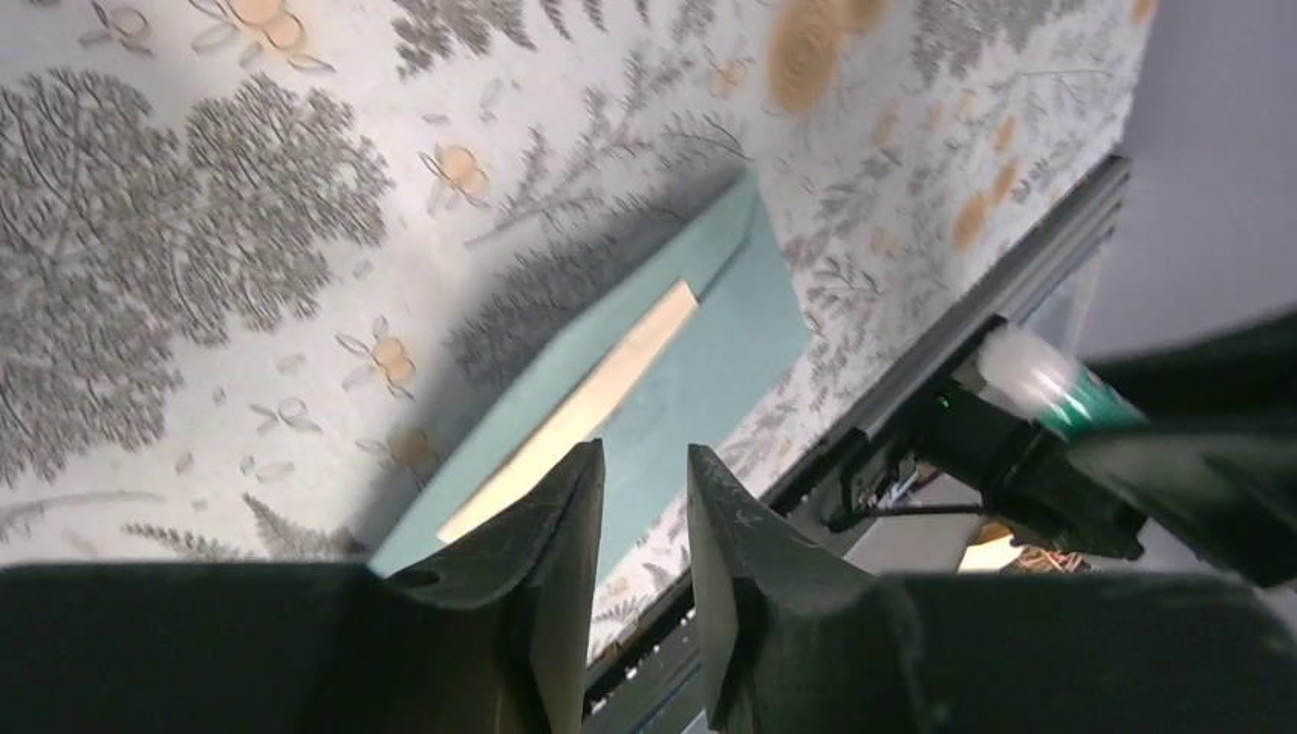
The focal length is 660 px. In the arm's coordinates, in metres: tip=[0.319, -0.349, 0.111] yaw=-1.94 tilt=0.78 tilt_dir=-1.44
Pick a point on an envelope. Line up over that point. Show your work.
Envelope: pixel (731, 352)
Where the gripper would land: (450, 318)
Error right in the picture ~ 0.135 m
Error up in the picture ~ -0.060 m
Picture right, in the arm's axes = (cos(yaw), sin(yaw)) = (cos(-1.94), sin(-1.94)) = (-0.361, -0.933)
Picture up, in the arm's axes = (-sin(yaw), cos(yaw)) = (0.933, -0.361)
Move = error right * picture right + error up * picture up = 0.135 * (-0.361, -0.933) + (-0.060) * (0.933, -0.361) = (-0.105, -0.104) m
Target = tip + move = (0.319, -0.349) + (-0.105, -0.104) = (0.214, -0.453) m
Distance to move = sqrt((-0.105)**2 + (-0.104)**2) = 0.148 m
Lined up before the move (within 0.02 m)? 0.148 >= 0.02, so no
